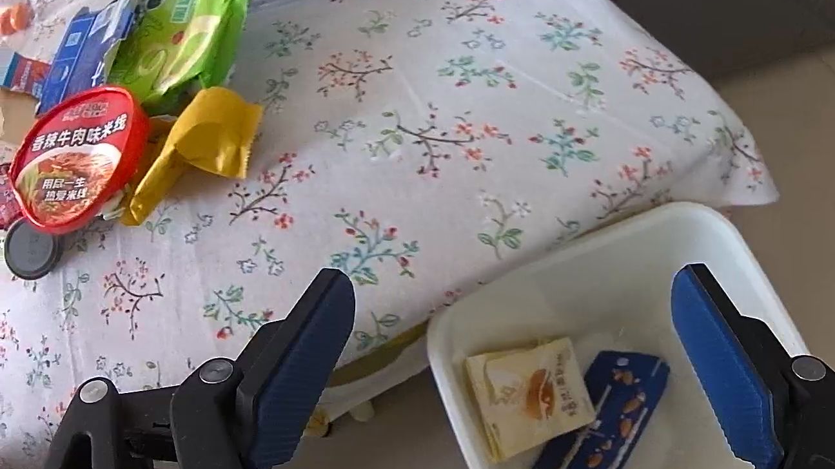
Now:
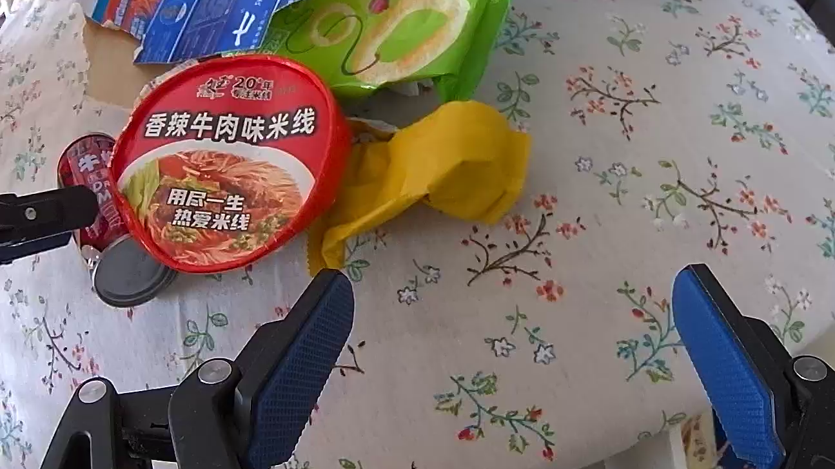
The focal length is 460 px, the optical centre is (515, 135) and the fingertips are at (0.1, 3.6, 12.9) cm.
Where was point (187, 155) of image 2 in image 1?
[54, 157]
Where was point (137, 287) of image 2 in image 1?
[37, 263]
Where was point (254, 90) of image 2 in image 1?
[96, 110]
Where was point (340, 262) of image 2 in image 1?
[148, 218]
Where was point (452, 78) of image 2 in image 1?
[206, 75]
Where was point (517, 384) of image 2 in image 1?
[256, 292]
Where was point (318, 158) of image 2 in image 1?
[123, 143]
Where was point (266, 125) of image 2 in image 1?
[101, 131]
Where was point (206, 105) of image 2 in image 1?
[67, 125]
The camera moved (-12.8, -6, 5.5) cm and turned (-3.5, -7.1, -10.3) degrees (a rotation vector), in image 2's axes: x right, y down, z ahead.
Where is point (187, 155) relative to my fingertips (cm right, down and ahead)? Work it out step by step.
Match in image 1: (54, 157)
Lens distortion: too large to triangulate
Depth by eye ≈ 17.0 cm
Right of the camera ≈ -14.9 cm
Down from the camera ≈ 0.9 cm
Offset = (right, down, depth) - fingertips = (-14.9, 0.9, 17.0) - (0.1, 3.6, 12.9) = (-15.0, -2.7, 4.1) cm
Would closing now pinch that exact spot? no
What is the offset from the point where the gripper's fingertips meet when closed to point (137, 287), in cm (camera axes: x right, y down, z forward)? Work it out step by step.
Match in image 1: (37, 263)
Lens distortion: too large to triangulate
Depth by eye ≈ 16.9 cm
Right of the camera ≈ -19.8 cm
Down from the camera ≈ 7.9 cm
Offset = (right, down, depth) - fingertips = (-19.8, 7.9, 16.9) - (0.1, 3.6, 12.9) = (-19.9, 4.3, 4.0) cm
Would closing now pinch that exact spot? no
